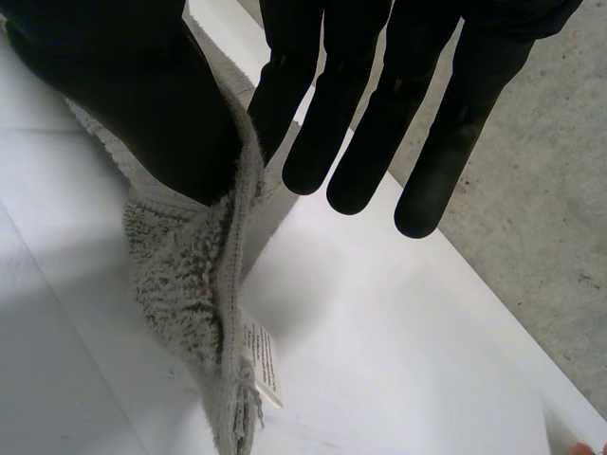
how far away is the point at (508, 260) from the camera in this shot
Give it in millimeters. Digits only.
547
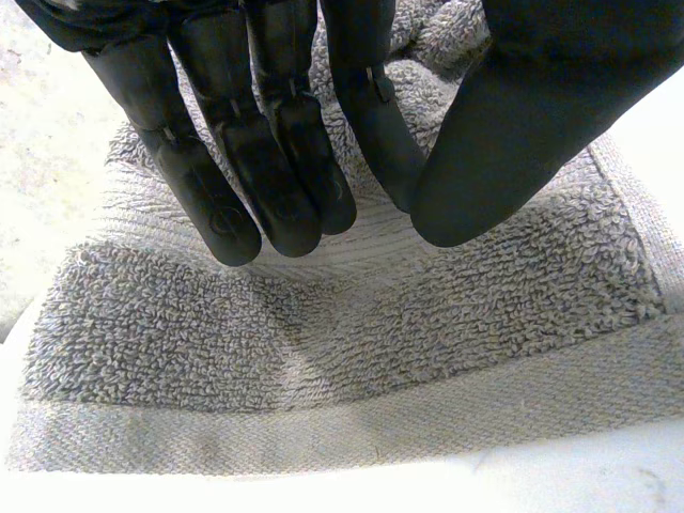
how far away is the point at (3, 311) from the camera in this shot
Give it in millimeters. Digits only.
510
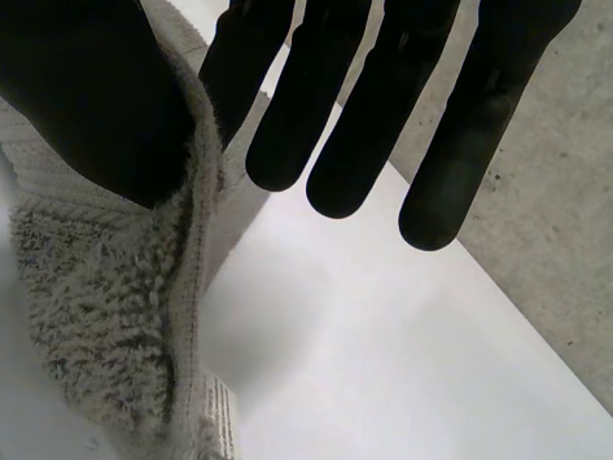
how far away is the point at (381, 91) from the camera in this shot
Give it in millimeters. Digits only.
133
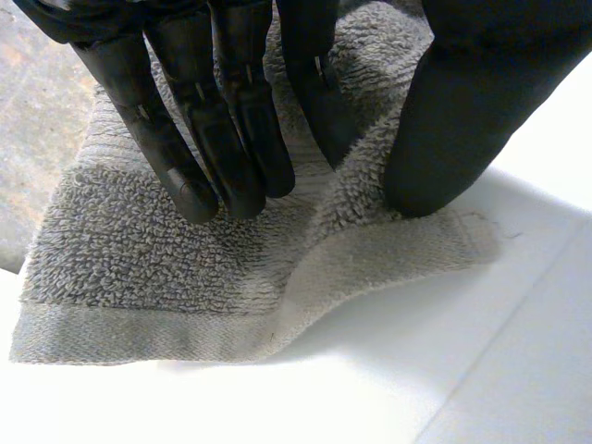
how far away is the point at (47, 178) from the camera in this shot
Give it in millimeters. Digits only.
497
